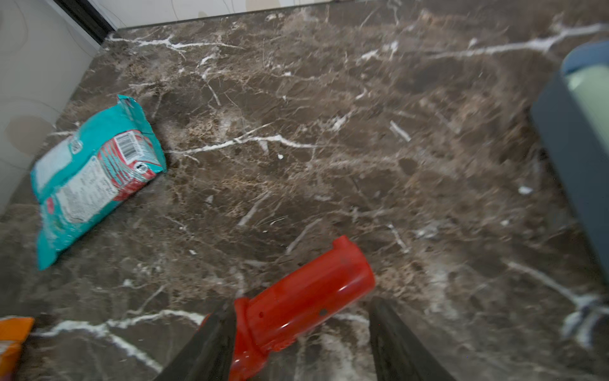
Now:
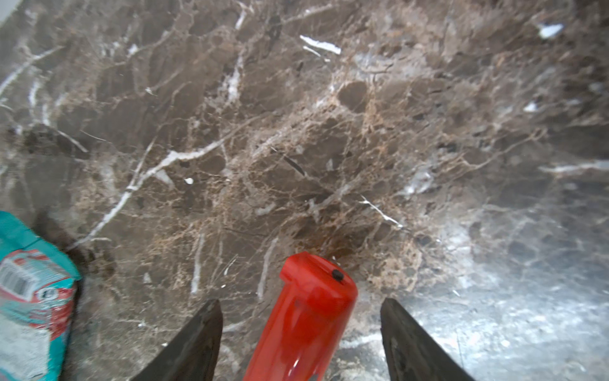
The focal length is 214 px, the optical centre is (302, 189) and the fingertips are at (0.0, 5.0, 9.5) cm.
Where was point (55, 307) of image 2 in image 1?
[135, 179]
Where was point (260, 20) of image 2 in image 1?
[371, 102]
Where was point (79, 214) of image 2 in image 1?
[187, 136]
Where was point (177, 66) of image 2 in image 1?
[310, 95]
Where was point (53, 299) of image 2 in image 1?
[140, 173]
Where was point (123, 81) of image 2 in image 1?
[271, 84]
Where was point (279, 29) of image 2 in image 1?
[380, 112]
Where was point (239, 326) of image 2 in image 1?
[260, 264]
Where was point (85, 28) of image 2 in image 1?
[265, 48]
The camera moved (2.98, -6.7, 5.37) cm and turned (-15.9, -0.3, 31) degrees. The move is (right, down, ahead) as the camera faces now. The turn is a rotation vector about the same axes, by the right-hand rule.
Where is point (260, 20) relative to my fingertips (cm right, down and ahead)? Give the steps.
In image 1: (371, 102)
Lens distortion: small, but non-square pixels can throw off triangulation
Depth by eye ≈ 13.3 cm
Right of the camera ≈ -2.6 cm
Down from the camera ≈ -9.9 cm
From the fingertips = (right, down, depth) - fingertips = (-2.6, -9.9, 13.3) - (0.0, 5.0, 9.5) = (-2.6, -14.9, 3.8) cm
Would the fingertips close on that exact spot? no
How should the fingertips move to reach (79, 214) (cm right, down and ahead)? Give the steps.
In image 1: (187, 136)
Lens distortion: small
With the camera's turn undone = (187, 136) rotated by (15.9, 0.3, -31) degrees = (153, 145)
Parallax in x = 153 - 79 = 74 px
Pixels from centre = 153 - 302 = -149 px
Depth = (focal length × move right - pixels from centre × move ahead) / parallax = (214 × 2.98 - (-149) × 5.37) / 74 = (637.72 - (-800.13)) / 74 = 1437.85 / 74 = 19.4 cm
Right of the camera ≈ -20.3 cm
Down from the camera ≈ 2.1 cm
From the fingertips = (right, down, depth) - fingertips = (-20.3, 2.1, 19.4) - (0.0, 5.0, 9.5) = (-20.3, -2.9, 9.9) cm
Would the fingertips close on that exact spot? no
